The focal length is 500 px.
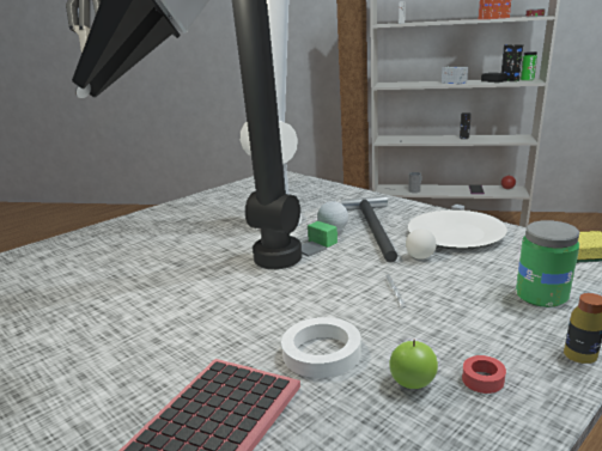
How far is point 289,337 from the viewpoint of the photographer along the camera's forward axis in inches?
27.10

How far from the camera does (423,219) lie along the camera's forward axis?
1.085 metres

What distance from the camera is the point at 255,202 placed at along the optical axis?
0.927 metres

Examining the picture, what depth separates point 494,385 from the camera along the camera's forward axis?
580 millimetres

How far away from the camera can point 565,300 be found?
745 mm

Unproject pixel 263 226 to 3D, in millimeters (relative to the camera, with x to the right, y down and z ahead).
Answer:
(-66, 4, 931)

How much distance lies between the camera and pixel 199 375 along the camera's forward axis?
0.644 metres

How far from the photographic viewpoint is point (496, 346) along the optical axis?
669 millimetres

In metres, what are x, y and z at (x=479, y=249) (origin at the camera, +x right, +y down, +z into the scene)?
(0.346, 0.046, 0.957)

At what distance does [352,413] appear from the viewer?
573 millimetres

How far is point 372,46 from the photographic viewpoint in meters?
2.593

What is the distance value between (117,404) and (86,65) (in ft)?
1.296

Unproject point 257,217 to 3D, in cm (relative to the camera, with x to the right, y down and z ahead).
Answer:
(-7.6, -1.3, 92.3)
